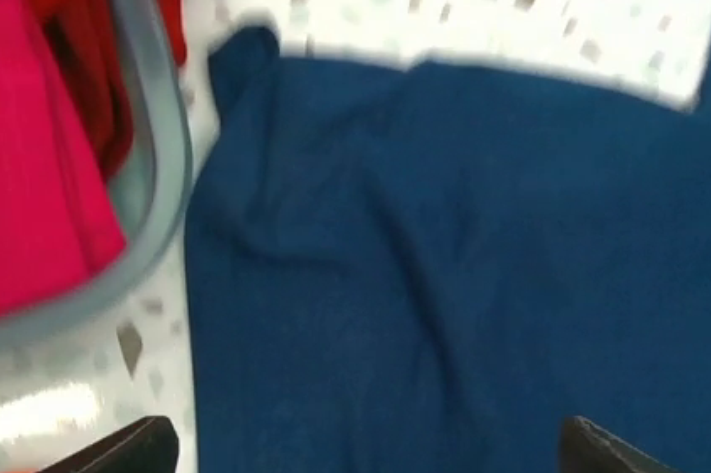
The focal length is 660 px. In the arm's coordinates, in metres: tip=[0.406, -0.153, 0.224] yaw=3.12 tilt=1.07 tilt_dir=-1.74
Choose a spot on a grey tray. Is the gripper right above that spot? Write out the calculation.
Grey tray: pixel (150, 186)
Where the gripper would land: (276, 449)
Offset right in the picture: about -0.065 m
Offset up in the picture: about 0.113 m
Picture right, in the arm's axes = (cos(yaw), sin(yaw)) = (cos(3.12), sin(3.12)) = (-1.000, 0.022)
Picture up, in the arm's axes = (-sin(yaw), cos(yaw)) = (-0.022, -1.000)
Move = offset right * picture right + offset up * picture up = -0.065 * (-1.000, 0.022) + 0.113 * (-0.022, -1.000) = (0.063, -0.114) m
Goal = tip + move = (0.406, -0.153) + (0.063, -0.114) = (0.469, -0.267) m
Length of the move = sqrt(0.063^2 + (-0.114)^2) = 0.130 m
Lined up (within 0.02 m)? 0.130 >= 0.02, so no
